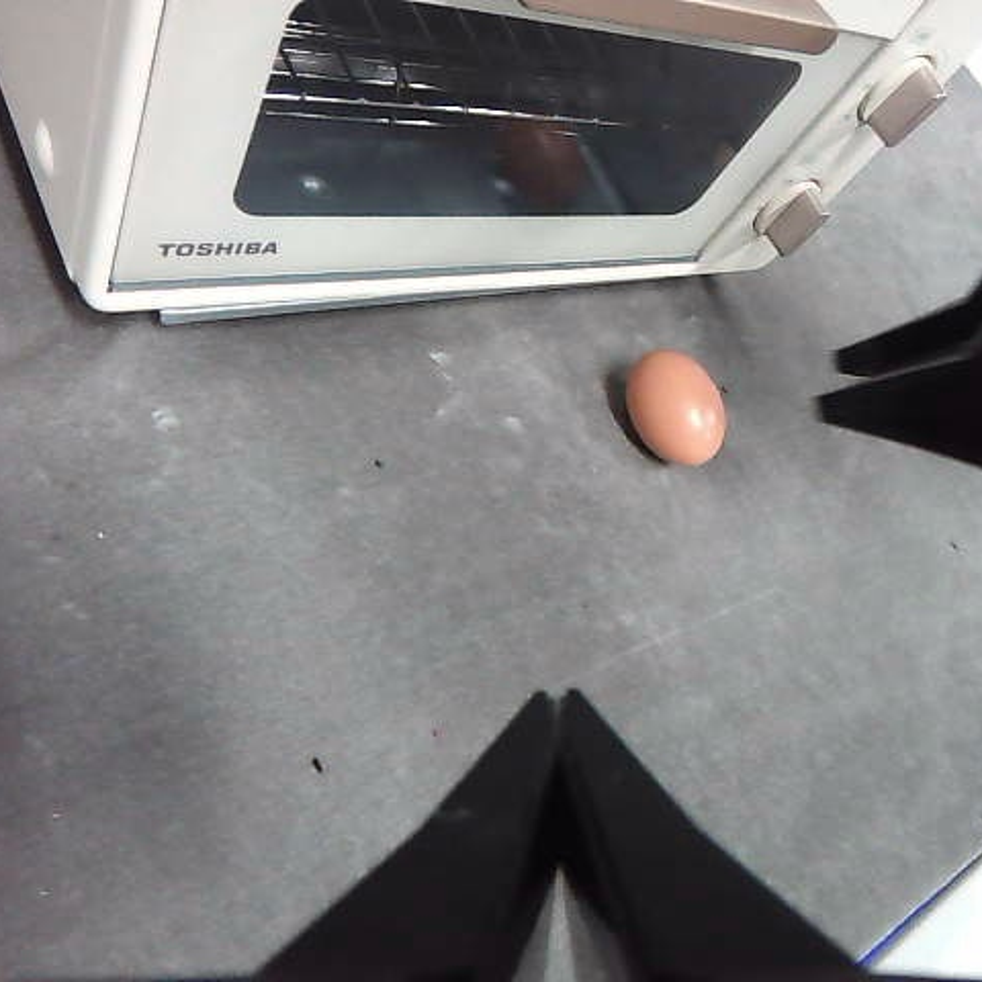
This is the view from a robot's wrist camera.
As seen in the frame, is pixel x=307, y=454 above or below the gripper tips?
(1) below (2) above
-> 2
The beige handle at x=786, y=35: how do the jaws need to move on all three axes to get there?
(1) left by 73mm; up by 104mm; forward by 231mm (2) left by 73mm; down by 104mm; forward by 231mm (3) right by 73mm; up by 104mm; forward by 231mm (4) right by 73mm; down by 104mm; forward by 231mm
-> 3
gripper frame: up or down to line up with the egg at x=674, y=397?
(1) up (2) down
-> 2
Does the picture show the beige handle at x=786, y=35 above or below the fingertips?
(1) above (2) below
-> 1
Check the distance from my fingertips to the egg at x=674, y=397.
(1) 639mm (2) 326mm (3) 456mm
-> 2
